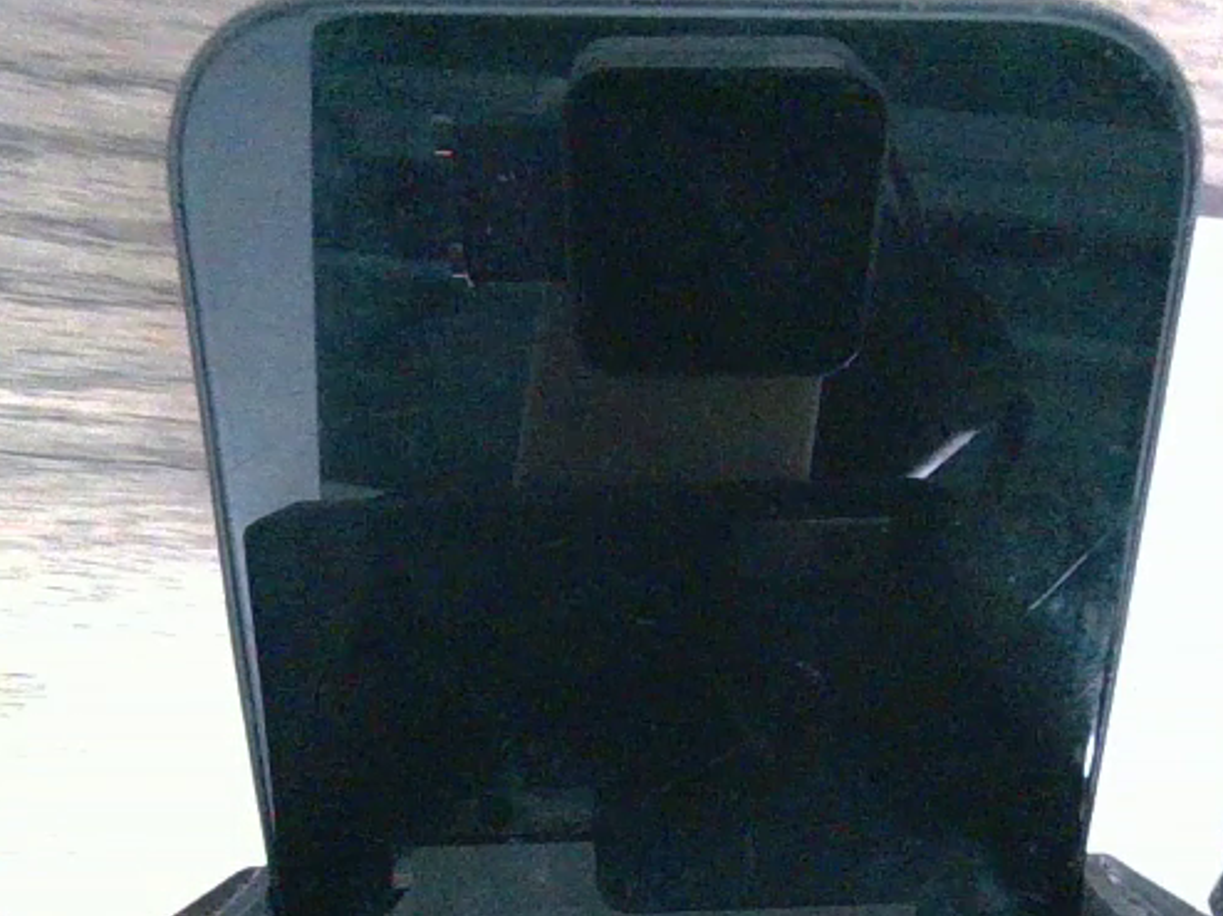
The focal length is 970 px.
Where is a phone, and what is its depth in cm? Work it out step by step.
Position in the image: (679, 362)
Opposite edges: (226, 568), (1127, 568)
Apparent span = 1127 - 226 = 901 px
Real span ~ 7.0 cm
Distance from the camera = focal length * real span / apparent span = 970 * 7.0 / 901 = 7.5 cm
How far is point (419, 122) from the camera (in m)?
0.064
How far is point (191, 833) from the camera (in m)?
0.154
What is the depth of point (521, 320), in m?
0.068
